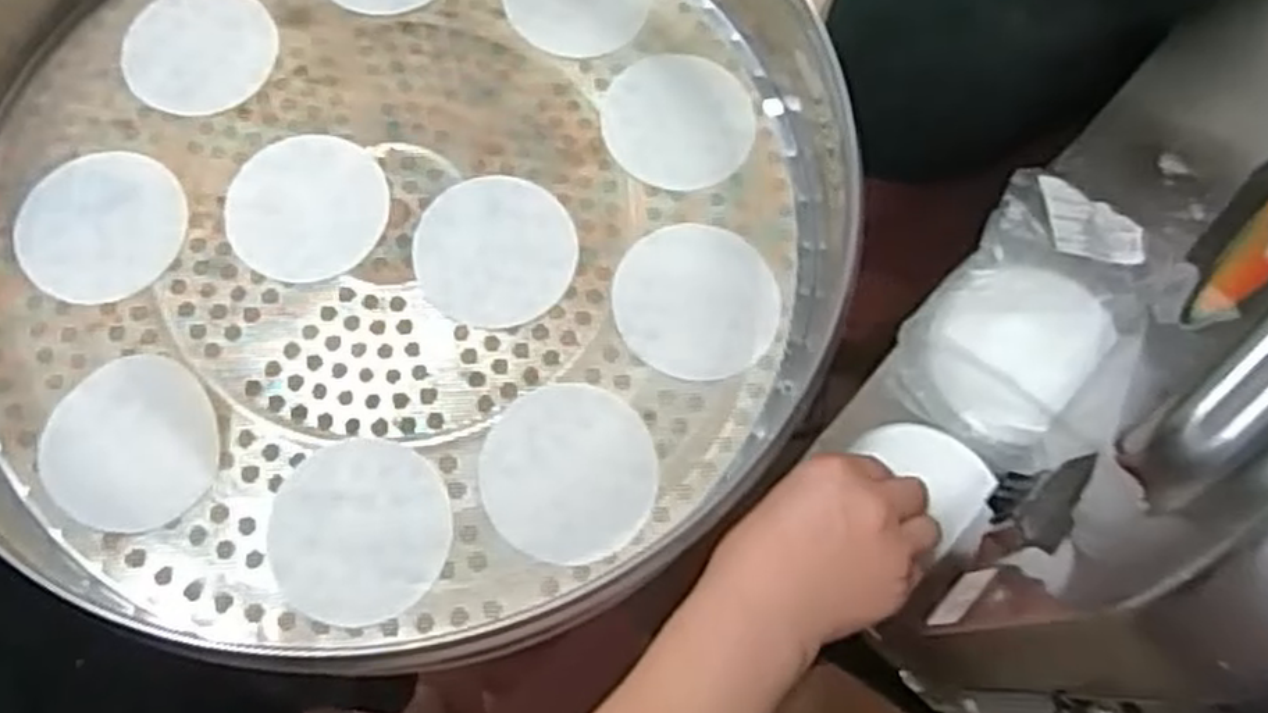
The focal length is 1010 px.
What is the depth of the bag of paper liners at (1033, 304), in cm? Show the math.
Opposite edges: (1127, 218), (970, 445)
Actual span ~ 15.7 cm
Span in the image = sqrt((1127 - 970)**2 + (445 - 218)**2) = 276 px
Depth = focal length * actual span / span in the image = 1010 * 15.7 / 276 = 57.5 cm
